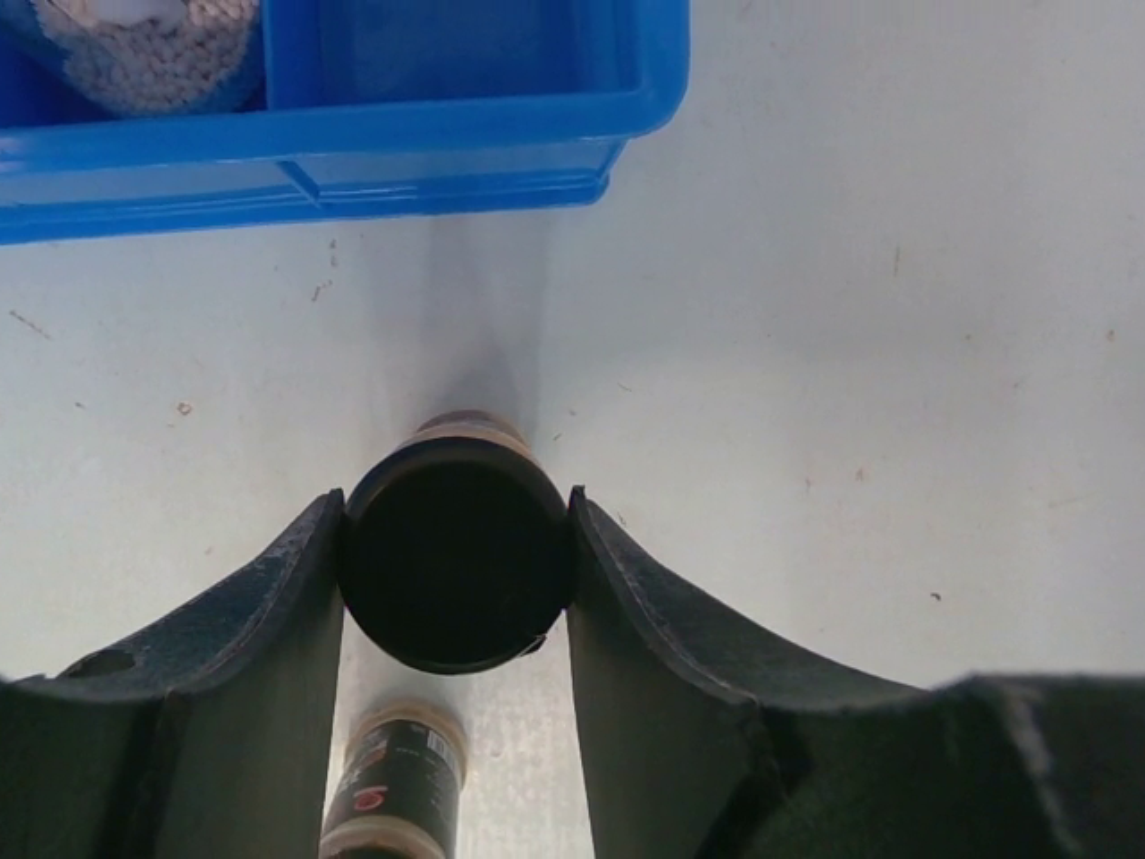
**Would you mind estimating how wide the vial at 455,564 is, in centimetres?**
4.0

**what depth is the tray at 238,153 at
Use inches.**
6.2

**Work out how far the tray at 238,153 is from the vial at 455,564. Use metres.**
0.096

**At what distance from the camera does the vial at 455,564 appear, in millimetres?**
128

